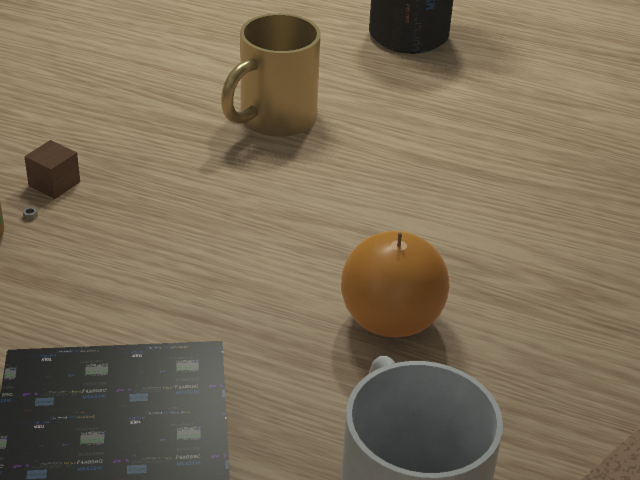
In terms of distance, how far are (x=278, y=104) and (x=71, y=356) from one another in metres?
0.314

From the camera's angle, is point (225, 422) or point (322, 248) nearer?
point (225, 422)

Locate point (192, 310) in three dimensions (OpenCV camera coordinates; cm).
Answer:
(-8.9, 4.9, 83.6)

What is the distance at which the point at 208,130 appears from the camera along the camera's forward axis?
1011 millimetres

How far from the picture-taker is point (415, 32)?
1103mm

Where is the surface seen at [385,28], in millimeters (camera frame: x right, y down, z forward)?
(61, -197, 1111)

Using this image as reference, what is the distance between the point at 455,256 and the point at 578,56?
336 mm

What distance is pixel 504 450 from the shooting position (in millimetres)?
747

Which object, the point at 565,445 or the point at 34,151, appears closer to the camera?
the point at 565,445

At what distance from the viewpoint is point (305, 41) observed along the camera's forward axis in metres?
1.013

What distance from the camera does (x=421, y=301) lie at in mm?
783

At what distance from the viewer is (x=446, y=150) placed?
100.2 centimetres

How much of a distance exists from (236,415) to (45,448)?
0.400ft

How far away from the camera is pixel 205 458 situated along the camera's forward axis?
27.90 inches

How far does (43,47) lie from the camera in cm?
110.7

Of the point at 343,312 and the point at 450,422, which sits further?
the point at 343,312

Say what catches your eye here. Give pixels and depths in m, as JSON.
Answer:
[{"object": "mug", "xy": [420, 425], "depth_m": 0.679}]

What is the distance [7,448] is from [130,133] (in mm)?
365
